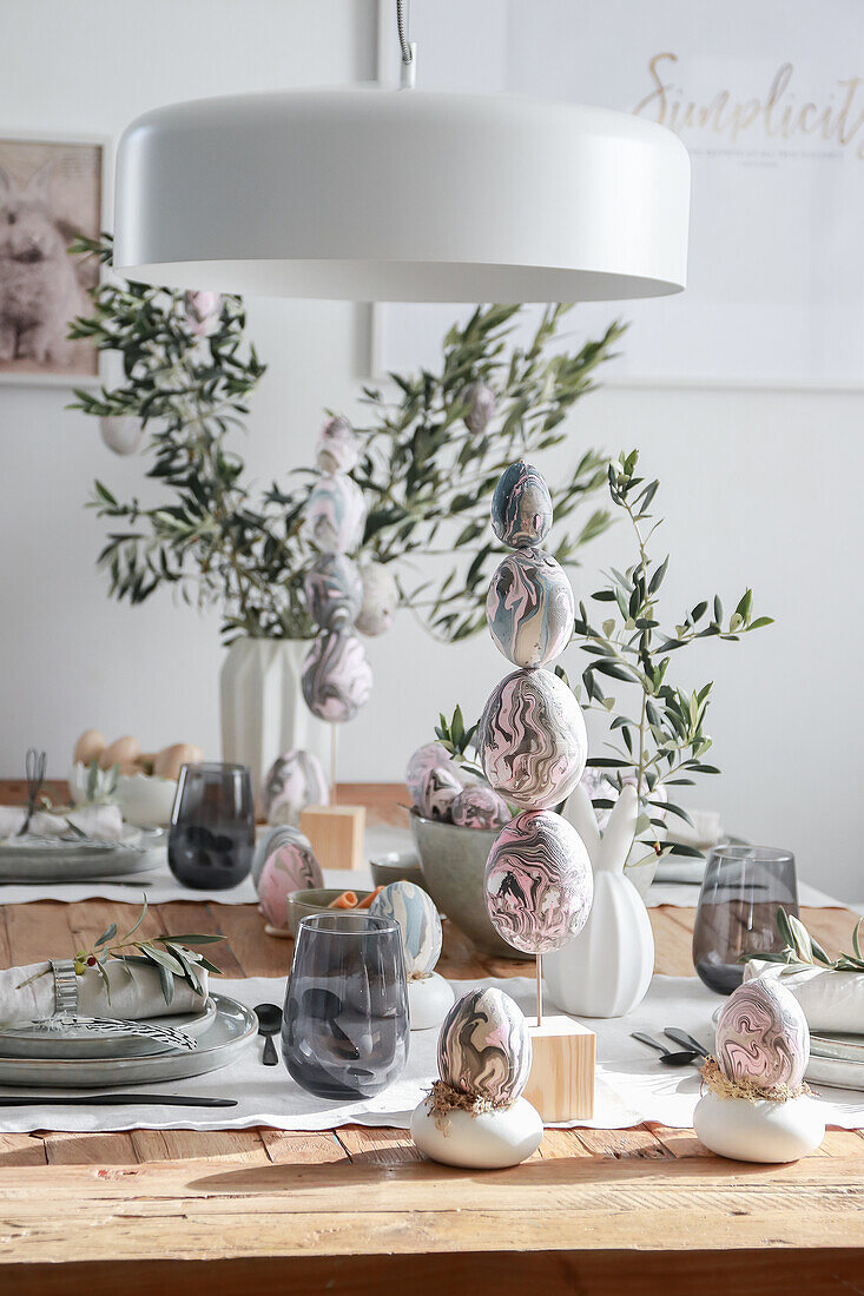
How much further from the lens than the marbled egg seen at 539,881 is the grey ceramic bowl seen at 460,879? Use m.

0.37 m

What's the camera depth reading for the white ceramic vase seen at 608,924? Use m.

1.49 m

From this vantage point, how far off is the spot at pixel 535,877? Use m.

1.27 m

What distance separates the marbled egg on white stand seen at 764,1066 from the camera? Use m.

1.22 m

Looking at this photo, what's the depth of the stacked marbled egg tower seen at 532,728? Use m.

1.27 m

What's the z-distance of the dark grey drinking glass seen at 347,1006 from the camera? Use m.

1.27 m

